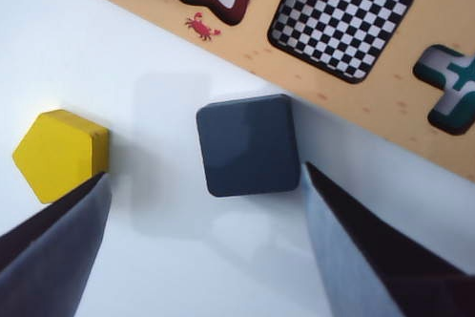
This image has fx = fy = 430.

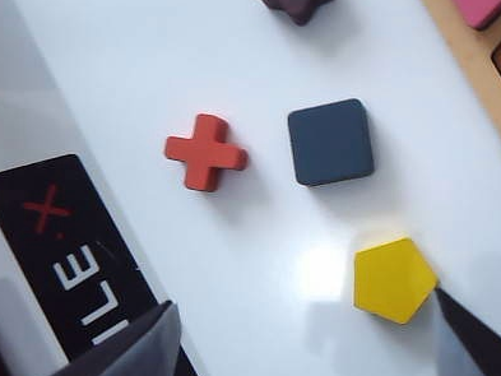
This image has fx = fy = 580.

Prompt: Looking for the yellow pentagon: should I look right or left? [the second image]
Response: right

